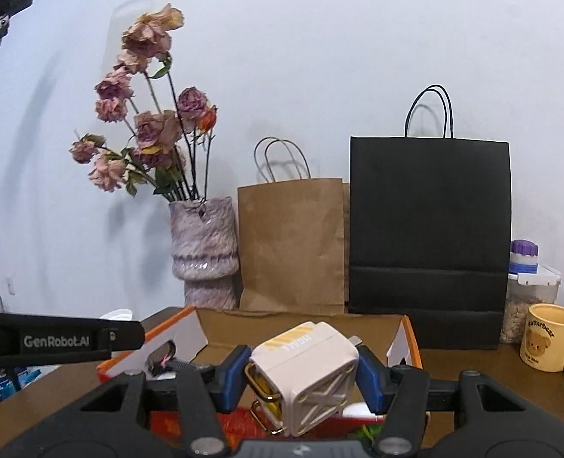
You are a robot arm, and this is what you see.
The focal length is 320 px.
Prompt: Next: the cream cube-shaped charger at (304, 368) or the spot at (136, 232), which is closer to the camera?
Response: Should be the cream cube-shaped charger at (304, 368).

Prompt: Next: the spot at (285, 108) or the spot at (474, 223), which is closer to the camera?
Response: Should be the spot at (474, 223).

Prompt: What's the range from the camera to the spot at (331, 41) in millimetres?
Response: It's about 555 millimetres away.

